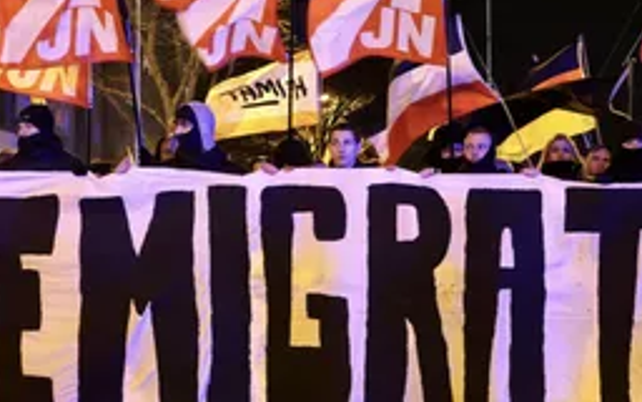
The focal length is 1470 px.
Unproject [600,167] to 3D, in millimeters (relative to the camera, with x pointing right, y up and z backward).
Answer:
(1947, 239, -10185)

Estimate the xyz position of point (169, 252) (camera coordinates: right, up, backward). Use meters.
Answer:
(-0.89, -0.31, -8.76)

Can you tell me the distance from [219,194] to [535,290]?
1.94 meters

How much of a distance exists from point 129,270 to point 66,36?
2.62 m

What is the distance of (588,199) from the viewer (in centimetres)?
850

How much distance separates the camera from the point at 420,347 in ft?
27.6

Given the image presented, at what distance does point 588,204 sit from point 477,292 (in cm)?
82

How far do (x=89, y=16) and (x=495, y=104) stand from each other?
459cm

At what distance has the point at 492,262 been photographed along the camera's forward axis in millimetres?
8452

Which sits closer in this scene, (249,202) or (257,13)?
(249,202)

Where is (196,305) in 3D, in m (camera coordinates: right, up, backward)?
(-0.72, -0.61, -8.68)

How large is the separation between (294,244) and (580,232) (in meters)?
1.67

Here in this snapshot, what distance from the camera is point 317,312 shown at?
857cm

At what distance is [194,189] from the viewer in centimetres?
881

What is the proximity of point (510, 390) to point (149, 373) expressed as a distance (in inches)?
83.0

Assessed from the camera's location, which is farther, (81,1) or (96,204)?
(81,1)

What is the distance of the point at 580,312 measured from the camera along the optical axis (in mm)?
8363

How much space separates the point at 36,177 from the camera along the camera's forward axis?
8.93 m

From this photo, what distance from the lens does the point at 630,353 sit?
8272mm

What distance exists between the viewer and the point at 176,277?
8720 mm

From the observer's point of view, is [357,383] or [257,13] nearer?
[357,383]
